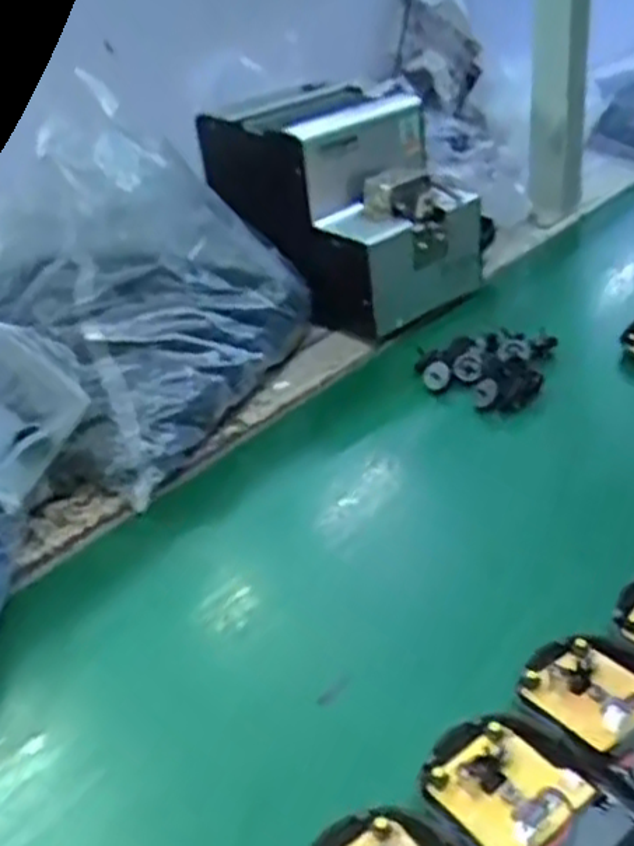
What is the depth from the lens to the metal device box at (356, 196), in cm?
69.6
